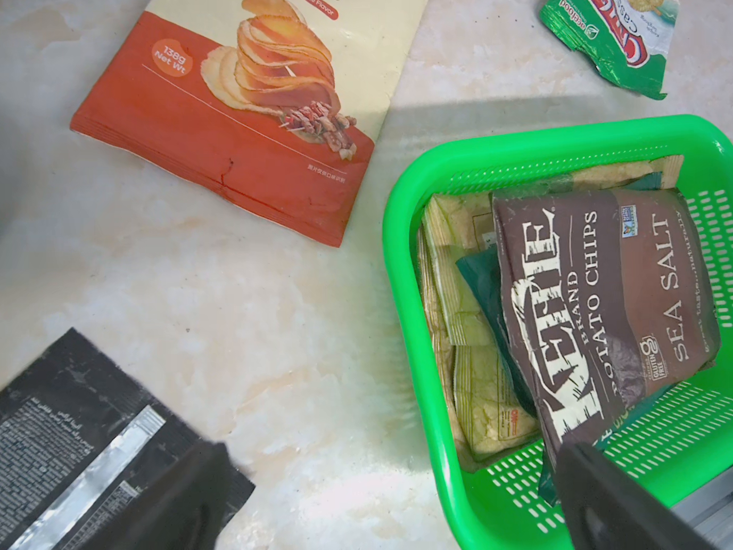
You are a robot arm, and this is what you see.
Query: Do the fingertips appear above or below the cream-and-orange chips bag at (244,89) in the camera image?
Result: In the camera image, the fingertips are below the cream-and-orange chips bag at (244,89).
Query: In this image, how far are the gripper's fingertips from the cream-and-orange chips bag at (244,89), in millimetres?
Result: The gap from the gripper tips to the cream-and-orange chips bag at (244,89) is around 264 millimetres.
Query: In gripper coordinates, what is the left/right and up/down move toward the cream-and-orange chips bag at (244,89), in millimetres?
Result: The alignment correction needed for the cream-and-orange chips bag at (244,89) in the gripper's frame is 105 millimetres left and 66 millimetres up.
